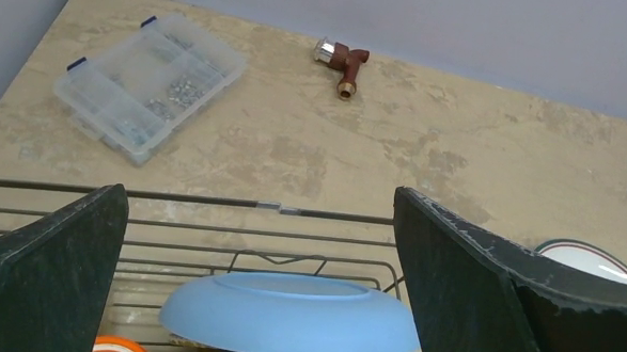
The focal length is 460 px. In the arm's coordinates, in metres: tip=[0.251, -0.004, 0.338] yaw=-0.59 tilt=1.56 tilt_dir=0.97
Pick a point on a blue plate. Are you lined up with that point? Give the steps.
Blue plate: pixel (293, 317)
Spot straight below the gripper: (202, 345)
Offset right in the image: about 0.051 m
Offset up in the image: about 0.015 m
Image right, in the arm's axes = (cos(yaw), sin(yaw)) = (cos(-0.59), sin(-0.59)) = (0.831, -0.556)
Image up, in the arm's axes = (-sin(yaw), cos(yaw)) = (0.556, 0.831)
Move = offset right * image right + offset up * image up = 0.051 * (0.831, -0.556) + 0.015 * (0.556, 0.831) = (0.051, -0.016) m
New position = tip + move = (0.251, -0.004) + (0.051, -0.016) = (0.302, -0.020) m
Length of the move = sqrt(0.051^2 + (-0.016)^2) = 0.053 m
Lined up (within 0.02 m)? 0.053 >= 0.02, so no
